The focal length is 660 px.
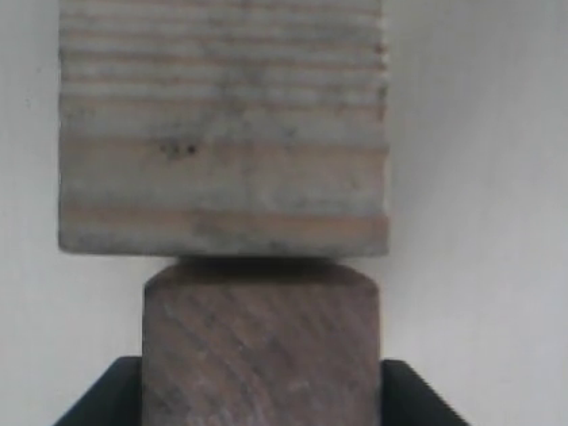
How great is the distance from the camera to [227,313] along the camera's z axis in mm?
99

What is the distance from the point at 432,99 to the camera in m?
0.147

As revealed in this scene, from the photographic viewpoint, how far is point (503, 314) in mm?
146

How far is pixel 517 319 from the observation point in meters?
0.146

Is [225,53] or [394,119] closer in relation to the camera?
[225,53]

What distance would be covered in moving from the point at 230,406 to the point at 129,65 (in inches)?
2.08

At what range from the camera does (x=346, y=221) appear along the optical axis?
98mm

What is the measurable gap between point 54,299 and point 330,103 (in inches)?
3.29

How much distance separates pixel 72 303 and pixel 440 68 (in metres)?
0.096

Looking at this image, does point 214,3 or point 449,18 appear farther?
point 449,18

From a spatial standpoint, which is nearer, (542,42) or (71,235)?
(71,235)

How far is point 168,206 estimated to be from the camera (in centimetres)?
9.7

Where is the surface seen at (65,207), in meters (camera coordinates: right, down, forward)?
(-0.032, -0.001, 0.097)

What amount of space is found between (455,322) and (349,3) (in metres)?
0.077

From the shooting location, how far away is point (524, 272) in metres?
0.146

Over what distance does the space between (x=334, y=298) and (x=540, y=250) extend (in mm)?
66

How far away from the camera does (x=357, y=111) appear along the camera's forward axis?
0.099 m

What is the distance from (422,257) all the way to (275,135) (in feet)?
0.200

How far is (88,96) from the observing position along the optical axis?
0.098 meters

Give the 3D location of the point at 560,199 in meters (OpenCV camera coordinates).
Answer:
(0.059, -0.003, 0.146)

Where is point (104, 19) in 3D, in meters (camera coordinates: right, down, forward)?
(-0.026, -0.029, 0.098)
